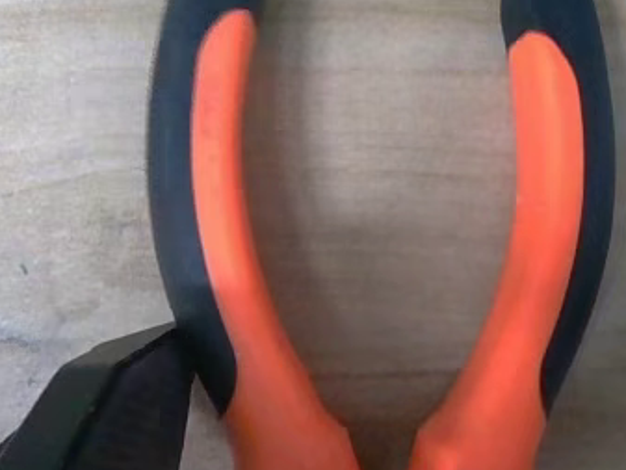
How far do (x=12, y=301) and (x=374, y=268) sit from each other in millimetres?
54

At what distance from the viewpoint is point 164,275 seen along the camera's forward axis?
0.333ft

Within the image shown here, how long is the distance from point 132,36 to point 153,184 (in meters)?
0.03

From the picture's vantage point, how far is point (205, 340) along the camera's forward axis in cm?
9.8

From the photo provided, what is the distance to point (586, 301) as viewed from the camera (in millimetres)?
98

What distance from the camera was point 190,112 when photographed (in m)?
0.10

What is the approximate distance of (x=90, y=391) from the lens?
7.5 centimetres

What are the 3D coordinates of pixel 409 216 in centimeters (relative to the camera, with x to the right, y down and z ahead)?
(1.5, -0.3, 11.1)

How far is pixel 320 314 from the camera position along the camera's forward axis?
11.0 centimetres

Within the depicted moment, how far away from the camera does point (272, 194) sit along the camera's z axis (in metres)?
0.11

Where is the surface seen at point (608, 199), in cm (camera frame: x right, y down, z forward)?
(4.1, -0.5, 10.0)

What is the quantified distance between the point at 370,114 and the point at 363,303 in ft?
0.09

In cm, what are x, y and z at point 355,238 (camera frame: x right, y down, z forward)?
(0.7, 0.1, 11.1)

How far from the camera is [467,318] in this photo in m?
0.11

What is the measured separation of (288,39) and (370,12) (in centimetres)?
1.3

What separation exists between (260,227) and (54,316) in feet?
0.11

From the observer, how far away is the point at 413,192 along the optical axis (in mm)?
111

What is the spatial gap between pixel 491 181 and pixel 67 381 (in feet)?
0.22
